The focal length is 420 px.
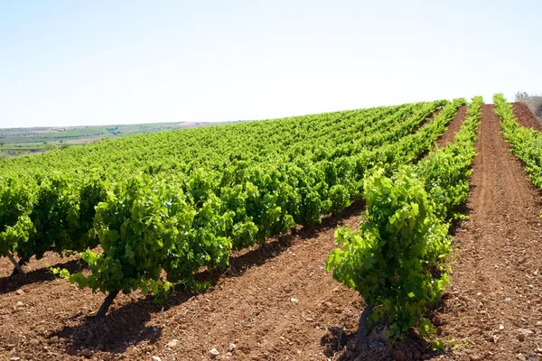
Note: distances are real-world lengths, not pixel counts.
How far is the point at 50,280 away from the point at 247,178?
18.9ft

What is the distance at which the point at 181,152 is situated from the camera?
40594 mm

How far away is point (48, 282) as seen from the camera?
9305mm

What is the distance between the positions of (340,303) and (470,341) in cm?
228

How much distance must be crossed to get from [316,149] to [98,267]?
2399cm

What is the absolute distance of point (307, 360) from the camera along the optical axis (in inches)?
234

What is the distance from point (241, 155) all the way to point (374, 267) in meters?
25.7

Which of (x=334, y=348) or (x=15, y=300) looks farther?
(x=15, y=300)

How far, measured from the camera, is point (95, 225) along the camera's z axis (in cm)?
738

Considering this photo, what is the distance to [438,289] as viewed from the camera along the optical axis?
6.10 meters

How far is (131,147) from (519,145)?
40320mm

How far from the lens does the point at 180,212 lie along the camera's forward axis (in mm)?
7801

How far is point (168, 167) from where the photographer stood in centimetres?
2983

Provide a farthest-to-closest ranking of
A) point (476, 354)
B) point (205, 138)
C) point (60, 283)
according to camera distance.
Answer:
point (205, 138) > point (60, 283) > point (476, 354)

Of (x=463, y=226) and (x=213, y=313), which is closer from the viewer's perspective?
(x=213, y=313)

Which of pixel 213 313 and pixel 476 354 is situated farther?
pixel 213 313

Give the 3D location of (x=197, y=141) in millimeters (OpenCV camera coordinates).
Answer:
(-8444, -4507, 48500)

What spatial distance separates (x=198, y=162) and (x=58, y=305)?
858 inches

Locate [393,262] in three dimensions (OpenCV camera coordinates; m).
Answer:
(1.78, 1.19, 6.14)

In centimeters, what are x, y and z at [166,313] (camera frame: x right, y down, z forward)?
(-185, 237, 752)

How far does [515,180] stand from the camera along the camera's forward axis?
1908 cm

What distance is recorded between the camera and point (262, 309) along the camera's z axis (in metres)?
7.53

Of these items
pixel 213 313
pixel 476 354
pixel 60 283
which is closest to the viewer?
pixel 476 354
